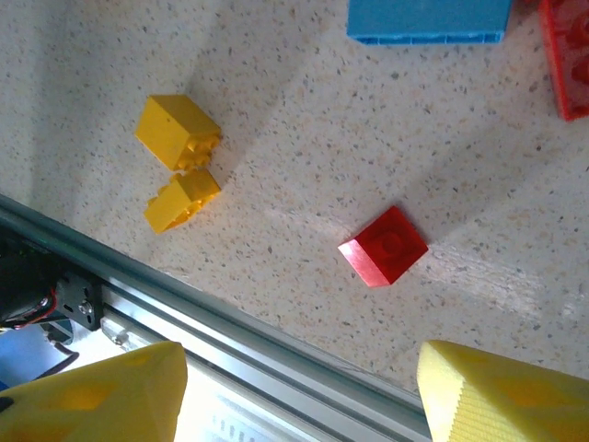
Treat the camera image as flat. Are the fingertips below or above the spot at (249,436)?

above

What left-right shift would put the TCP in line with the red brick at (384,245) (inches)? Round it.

2in right

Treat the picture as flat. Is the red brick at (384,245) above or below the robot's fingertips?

above

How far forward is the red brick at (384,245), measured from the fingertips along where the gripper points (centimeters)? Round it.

around 10cm

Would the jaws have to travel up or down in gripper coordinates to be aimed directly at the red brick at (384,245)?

down

